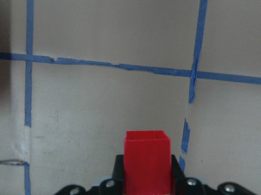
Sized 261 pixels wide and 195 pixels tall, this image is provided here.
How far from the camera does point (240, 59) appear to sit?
0.268 m

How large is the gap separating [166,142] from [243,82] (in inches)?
7.92

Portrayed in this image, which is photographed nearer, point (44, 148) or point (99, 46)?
point (99, 46)

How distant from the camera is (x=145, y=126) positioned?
288mm

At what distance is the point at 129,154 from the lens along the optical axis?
131mm

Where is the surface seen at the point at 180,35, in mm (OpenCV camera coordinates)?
(69, -85, 267)

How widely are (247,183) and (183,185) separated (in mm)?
249

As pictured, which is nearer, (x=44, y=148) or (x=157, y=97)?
(x=157, y=97)

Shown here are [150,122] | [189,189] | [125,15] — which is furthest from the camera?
[150,122]

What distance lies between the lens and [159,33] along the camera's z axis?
0.268 m

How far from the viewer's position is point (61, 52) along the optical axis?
278mm

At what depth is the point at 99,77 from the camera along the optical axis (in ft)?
0.920

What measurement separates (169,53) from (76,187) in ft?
0.706

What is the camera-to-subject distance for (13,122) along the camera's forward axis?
29.7cm

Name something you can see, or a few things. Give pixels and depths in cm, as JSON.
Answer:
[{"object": "red block", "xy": [146, 161], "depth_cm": 13.0}]

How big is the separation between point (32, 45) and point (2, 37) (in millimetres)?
45

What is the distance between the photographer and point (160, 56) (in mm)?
272

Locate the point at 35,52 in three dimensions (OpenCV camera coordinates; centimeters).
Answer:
(-13.7, -6.6, 27.9)
